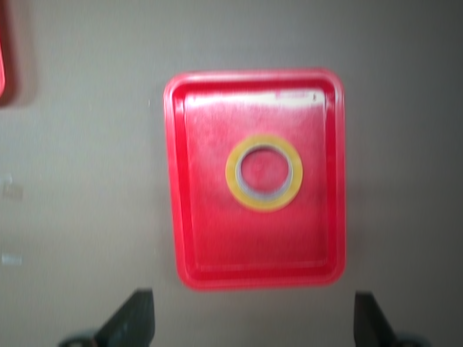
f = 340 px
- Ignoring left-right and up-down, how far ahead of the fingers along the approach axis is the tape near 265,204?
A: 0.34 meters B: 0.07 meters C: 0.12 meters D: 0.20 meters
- A: 0.34 meters
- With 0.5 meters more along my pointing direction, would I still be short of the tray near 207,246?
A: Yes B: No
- B: No
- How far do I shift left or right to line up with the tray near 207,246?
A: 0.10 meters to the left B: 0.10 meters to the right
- A: 0.10 meters to the left
